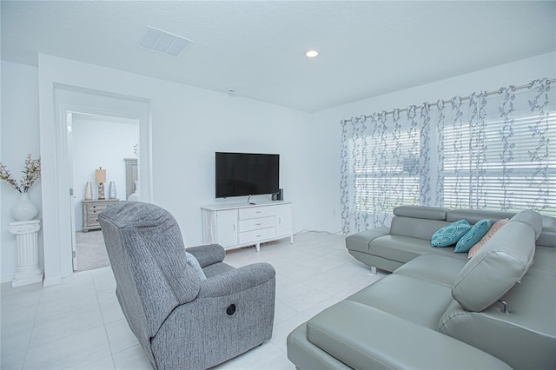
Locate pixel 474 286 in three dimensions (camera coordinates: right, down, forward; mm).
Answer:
(830, 427, 1079)

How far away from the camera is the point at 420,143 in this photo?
393cm

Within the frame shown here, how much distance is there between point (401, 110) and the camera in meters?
4.11

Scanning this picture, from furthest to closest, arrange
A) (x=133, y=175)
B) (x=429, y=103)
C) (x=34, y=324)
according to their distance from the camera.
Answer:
(x=133, y=175)
(x=429, y=103)
(x=34, y=324)

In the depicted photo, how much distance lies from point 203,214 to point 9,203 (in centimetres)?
225

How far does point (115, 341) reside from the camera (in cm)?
192

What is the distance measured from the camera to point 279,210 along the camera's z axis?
440 cm

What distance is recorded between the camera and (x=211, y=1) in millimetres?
1959

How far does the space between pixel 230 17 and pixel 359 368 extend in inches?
100

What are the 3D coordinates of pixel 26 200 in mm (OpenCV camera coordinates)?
(-2924, 177, 2975)

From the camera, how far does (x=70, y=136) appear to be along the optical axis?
11.1 feet

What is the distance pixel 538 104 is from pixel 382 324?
11.5ft

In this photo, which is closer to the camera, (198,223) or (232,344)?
(232,344)

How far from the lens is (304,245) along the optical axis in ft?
14.5

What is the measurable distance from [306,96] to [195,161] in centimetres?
215

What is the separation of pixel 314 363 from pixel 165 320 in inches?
31.2

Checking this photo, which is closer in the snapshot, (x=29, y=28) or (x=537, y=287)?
(x=537, y=287)

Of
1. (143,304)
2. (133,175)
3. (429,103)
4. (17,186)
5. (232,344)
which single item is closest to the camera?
(143,304)

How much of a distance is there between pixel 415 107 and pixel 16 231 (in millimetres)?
5450

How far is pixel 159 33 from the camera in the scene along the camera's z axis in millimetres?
2387

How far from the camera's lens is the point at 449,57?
2967 millimetres

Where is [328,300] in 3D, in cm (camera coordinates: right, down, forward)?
(49, 111, 246)

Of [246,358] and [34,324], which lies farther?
[34,324]
